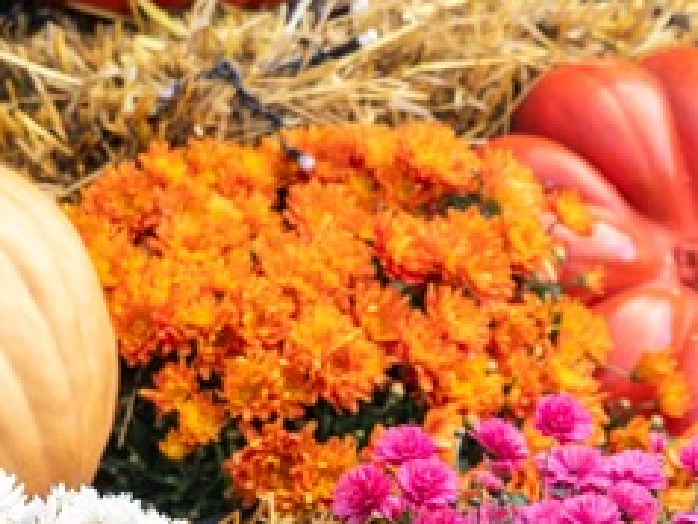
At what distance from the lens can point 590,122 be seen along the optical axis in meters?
3.87

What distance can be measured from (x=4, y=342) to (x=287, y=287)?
1.44 ft

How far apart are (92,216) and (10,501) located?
52.7 inches

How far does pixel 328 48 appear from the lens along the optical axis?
4002 millimetres

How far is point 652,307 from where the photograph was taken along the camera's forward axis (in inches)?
147

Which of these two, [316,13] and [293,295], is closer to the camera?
[293,295]

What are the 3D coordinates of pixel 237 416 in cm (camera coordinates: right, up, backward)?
(-14, -20, -333)

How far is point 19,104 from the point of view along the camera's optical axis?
3920 millimetres

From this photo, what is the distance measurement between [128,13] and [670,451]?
4.25 feet

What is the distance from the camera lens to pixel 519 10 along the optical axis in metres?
4.18

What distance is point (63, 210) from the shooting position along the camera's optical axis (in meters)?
3.55

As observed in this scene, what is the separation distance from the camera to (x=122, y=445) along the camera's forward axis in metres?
3.48

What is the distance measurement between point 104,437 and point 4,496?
98cm

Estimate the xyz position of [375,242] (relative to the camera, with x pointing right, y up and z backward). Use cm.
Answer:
(4, 3, -346)

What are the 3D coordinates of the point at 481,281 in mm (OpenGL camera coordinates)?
(176, -25, -3414)

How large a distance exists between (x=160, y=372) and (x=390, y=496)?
75cm

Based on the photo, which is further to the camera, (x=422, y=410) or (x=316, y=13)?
(x=316, y=13)

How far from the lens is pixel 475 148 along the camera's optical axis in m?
3.96

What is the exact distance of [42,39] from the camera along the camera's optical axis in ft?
13.0

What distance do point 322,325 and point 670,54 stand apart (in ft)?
3.26
